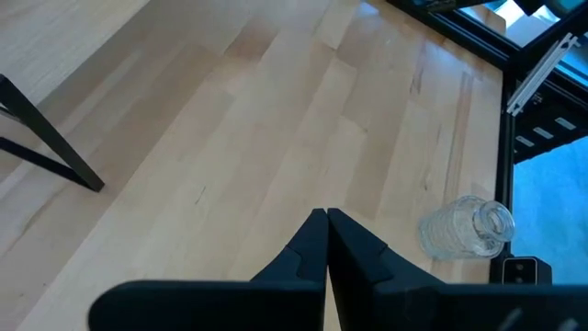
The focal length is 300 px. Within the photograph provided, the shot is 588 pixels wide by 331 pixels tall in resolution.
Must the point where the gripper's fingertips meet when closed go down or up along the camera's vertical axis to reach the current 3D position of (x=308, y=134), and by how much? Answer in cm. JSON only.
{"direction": "up", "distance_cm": 6.5}

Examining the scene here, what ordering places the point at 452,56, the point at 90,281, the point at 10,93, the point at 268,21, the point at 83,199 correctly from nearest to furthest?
the point at 10,93
the point at 90,281
the point at 83,199
the point at 268,21
the point at 452,56

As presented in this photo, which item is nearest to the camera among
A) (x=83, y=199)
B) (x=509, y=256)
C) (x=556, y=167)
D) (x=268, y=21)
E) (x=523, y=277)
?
(x=83, y=199)

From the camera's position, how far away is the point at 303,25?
48.3 centimetres

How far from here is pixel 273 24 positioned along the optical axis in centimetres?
46.5

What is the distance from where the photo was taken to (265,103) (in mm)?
404

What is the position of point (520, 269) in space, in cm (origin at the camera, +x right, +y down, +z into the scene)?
(29.2, 13.2, 38.3)

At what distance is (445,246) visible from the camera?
1.161ft

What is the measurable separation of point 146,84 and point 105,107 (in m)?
0.055

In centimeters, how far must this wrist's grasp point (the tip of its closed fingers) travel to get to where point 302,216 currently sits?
25.4

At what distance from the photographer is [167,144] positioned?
344 millimetres

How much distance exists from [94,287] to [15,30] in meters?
0.216

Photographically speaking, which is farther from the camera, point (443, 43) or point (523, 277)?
point (443, 43)

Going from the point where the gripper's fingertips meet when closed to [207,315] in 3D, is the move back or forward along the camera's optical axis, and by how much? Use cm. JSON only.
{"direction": "back", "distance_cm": 7.4}

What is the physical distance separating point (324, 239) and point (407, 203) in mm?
366

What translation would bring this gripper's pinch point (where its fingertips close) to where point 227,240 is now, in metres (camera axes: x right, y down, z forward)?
(-0.086, 0.059, 0.215)

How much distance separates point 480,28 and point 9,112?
73.3 cm

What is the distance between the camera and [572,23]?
1.647 ft

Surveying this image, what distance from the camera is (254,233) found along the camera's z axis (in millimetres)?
335

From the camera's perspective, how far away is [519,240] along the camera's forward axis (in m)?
1.506

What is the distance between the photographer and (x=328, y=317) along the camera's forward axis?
324mm

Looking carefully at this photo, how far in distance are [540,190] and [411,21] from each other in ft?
5.548

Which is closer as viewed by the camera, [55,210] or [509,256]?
[55,210]

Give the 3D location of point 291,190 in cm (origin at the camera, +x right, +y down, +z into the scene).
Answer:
(-0.6, 2.7, 36.9)

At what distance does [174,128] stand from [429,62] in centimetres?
46.0

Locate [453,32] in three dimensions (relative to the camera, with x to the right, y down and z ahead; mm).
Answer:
(309, -268, 580)

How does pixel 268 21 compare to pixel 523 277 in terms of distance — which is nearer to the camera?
pixel 523 277
